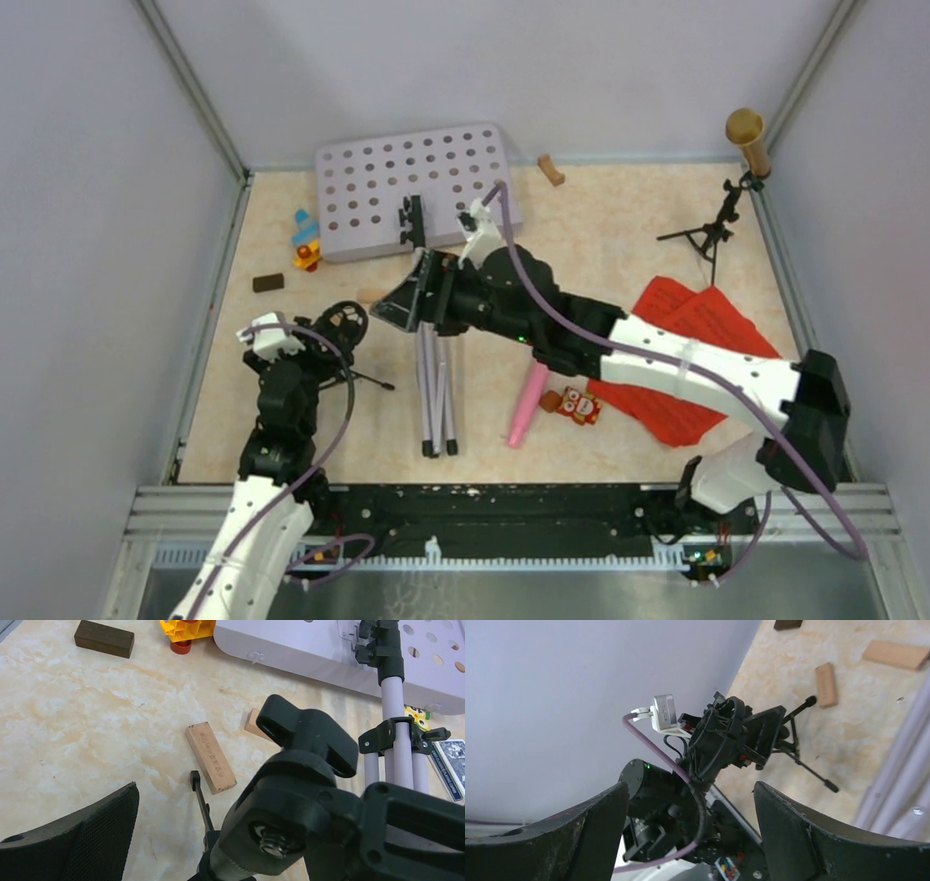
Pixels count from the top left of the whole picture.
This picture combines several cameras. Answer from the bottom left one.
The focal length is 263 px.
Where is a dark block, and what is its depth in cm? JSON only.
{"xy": [104, 638], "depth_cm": 29.3}
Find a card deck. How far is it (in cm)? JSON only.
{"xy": [454, 767], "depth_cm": 35.6}
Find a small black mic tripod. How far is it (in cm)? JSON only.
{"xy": [293, 810], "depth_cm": 7.4}
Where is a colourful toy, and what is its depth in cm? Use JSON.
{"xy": [188, 624], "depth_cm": 30.4}
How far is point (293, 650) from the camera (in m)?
0.314
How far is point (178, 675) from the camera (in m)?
0.318
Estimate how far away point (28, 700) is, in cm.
25.4
